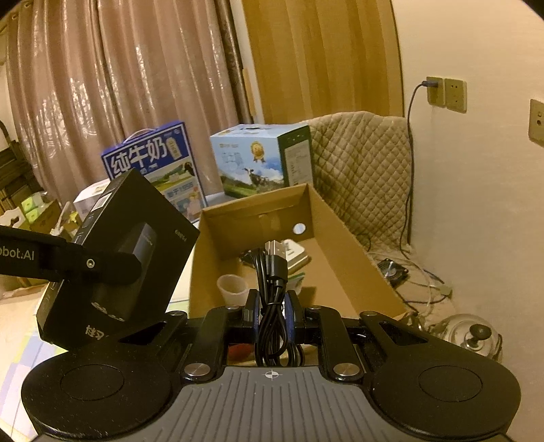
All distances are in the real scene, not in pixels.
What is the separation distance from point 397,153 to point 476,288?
0.510 m

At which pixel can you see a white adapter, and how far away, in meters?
(296,252), 0.471 meters

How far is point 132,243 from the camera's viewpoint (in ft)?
0.497

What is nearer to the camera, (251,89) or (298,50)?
(298,50)

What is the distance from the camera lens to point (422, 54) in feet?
1.723

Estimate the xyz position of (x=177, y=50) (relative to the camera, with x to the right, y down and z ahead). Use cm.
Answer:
(-56.2, -112.2, 116.7)

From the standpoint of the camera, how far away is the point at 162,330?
0.073m

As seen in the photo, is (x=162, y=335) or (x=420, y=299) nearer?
(x=162, y=335)

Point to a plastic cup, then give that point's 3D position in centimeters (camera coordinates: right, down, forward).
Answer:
[232,289], at (-5.9, 8.4, 39.0)

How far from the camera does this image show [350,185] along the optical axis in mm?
795

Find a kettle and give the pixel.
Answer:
[473,335]

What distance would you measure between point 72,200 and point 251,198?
183.4 centimetres

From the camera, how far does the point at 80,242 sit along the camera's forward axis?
12.7cm

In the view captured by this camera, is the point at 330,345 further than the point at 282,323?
No

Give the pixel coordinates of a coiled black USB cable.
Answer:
(272, 289)

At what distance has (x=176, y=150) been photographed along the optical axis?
0.587 meters

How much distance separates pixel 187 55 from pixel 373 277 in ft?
5.164

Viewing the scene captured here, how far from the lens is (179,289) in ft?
1.599

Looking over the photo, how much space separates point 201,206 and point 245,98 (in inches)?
39.14

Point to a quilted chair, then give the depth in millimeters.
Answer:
(360, 184), 803 millimeters

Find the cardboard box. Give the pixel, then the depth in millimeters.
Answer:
[343,258], 376 millimeters

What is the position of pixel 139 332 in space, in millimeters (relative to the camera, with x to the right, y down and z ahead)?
(-43, 32, 72)

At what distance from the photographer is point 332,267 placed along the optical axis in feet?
1.494
